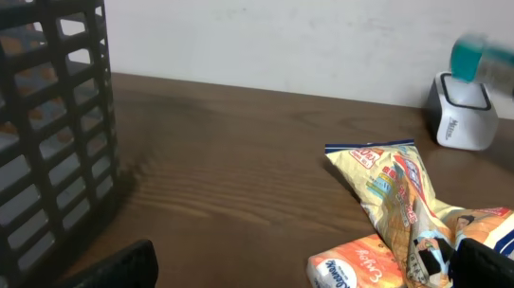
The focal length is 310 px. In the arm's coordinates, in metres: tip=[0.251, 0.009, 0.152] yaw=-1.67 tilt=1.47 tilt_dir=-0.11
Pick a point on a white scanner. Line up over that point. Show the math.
White scanner: at (461, 115)
Spot straight below the gripper: below the picture
Gap right in the picture: about 0.250 m
Gap up in the picture: about 0.353 m
Picture right, in the arm's axes = (cos(yaw), sin(yaw)) = (cos(-1.67), sin(-1.67)) = (-0.099, -0.995)
Picture up, in the arm's axes = (-sin(yaw), cos(yaw)) = (0.995, -0.099)
Move = gap right * picture right + gap up * picture up = 0.250 * (-0.099, -0.995) + 0.353 * (0.995, -0.099) = (0.326, -0.284) m
New position = tip + move = (0.251, 0.009) + (0.326, -0.284) = (0.577, -0.275) m
Distance to move = sqrt(0.326^2 + (-0.284)^2) = 0.432 m
Lined up before moving (within 0.02 m)? 0.432 >= 0.02, so no
